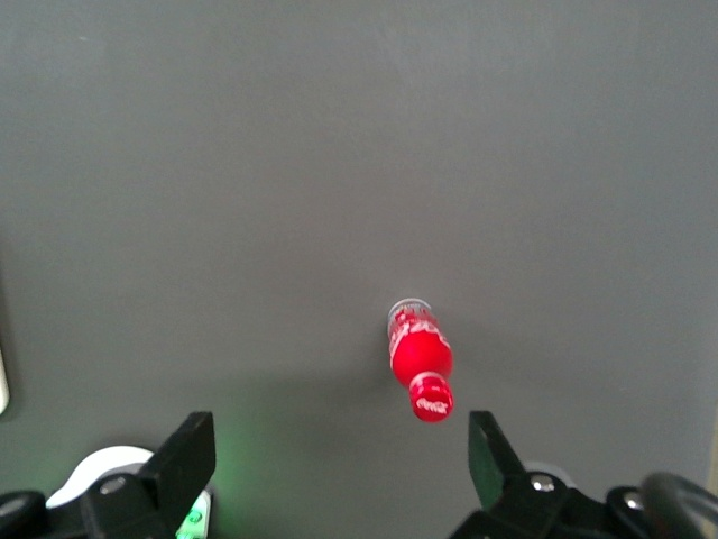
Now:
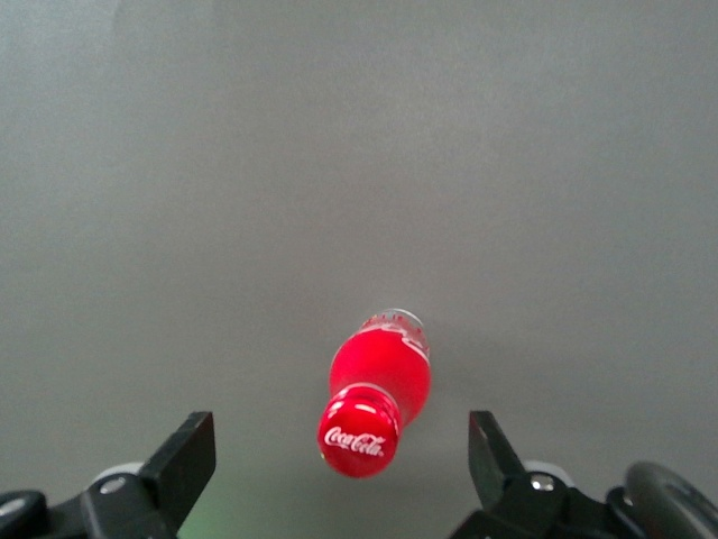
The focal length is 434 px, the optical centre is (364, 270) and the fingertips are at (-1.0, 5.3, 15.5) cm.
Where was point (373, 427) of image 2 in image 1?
[441, 398]
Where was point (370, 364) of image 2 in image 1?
[429, 359]
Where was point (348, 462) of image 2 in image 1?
[428, 415]
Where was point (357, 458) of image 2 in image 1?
[433, 414]
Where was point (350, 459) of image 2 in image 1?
[429, 414]
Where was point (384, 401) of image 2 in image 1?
[443, 384]
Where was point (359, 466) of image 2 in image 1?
[433, 417]
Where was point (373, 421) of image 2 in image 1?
[441, 395]
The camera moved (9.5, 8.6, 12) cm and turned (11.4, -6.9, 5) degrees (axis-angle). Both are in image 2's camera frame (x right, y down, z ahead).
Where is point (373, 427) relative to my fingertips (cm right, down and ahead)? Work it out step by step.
Match in image 1: (441, 398)
Lens distortion: small
With the camera's turn undone = (441, 398) rotated by (-11.4, 6.9, -5) degrees = (522, 494)
Parallax in x = 522 - 373 = 149 px
Pixels from centre = 522 - 364 = 158 px
Depth = (focal length · move right - pixels from centre · move ahead) / parallax = (434 · 9.5 - 158 · 12) / 149 = (4123 - 1896) / 149 = 2227 / 149 = 14.9 cm
Right of the camera = (x - centre x) · depth / focal length = (373 - 364) · 14.9 / 434 = 0.3 cm
Down from the camera = (y - centre y) · depth / focal length = (427 - 270) · 14.9 / 434 = 5.4 cm
Offset = (right, down, depth) - fingertips = (0.3, 5.4, 14.9) - (-1.0, 5.3, 15.5) = (1.3, 0.1, -0.6) cm
Would closing now pinch that exact spot? yes
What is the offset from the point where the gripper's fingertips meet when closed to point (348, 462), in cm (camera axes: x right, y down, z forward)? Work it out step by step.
Match in image 1: (428, 415)
Lens distortion: small
With the camera's turn undone = (428, 415) rotated by (-11.4, 6.9, -5) degrees = (510, 516)
Parallax in x = 510 - 348 = 162 px
Pixels from centre = 510 - 364 = 146 px
Depth = (focal length · move right - pixels from centre · move ahead) / parallax = (434 · 9.5 - 146 · 12) / 162 = (4123 - 1752) / 162 = 2371 / 162 = 14.6 cm
Right of the camera = (x - centre x) · depth / focal length = (348 - 364) · 14.6 / 434 = -0.5 cm
Down from the camera = (y - centre y) · depth / focal length = (462 - 270) · 14.6 / 434 = 6.5 cm
Offset = (right, down, depth) - fingertips = (-0.5, 6.5, 14.6) - (-1.0, 5.3, 15.5) = (0.5, 1.2, -0.9) cm
Would closing now pinch that exact spot? maybe
